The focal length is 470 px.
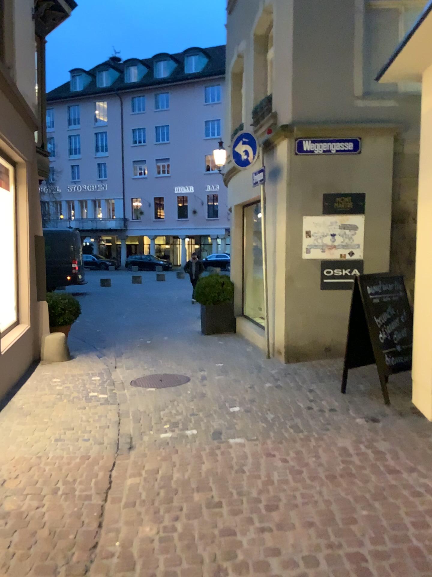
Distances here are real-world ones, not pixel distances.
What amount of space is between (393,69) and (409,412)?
9.90 ft

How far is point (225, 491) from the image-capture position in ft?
9.44

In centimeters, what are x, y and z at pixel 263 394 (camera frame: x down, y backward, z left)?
(114, -481, -49)

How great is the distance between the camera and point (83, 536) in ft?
8.00

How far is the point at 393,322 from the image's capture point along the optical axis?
15.8 ft

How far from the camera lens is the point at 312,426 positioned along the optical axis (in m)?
3.97

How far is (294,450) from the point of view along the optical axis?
347 centimetres

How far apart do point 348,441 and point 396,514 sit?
3.49ft

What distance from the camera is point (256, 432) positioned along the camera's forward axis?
12.7 feet

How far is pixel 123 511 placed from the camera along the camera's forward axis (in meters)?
2.69

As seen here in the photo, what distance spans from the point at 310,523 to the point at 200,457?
1121 millimetres

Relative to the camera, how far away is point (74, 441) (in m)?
3.77

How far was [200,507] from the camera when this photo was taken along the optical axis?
8.84ft

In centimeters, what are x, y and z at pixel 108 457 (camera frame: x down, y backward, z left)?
(128, -347, 78)

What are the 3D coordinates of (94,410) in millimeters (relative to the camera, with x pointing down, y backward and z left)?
(1223, -4543, 1154)
